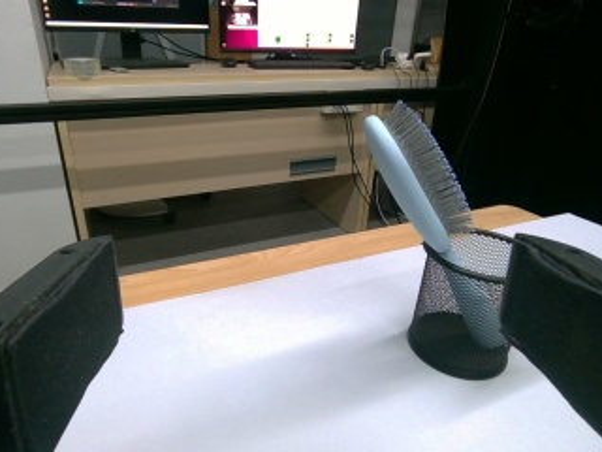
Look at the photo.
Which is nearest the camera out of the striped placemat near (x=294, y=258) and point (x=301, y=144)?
Not in frame
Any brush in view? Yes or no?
Yes
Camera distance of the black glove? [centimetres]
Not in this picture
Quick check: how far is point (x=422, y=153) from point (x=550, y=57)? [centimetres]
Roughly 144.4 centimeters
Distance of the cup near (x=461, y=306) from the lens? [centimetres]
Roughly 32.0 centimeters
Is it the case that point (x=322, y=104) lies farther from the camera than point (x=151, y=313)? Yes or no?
Yes
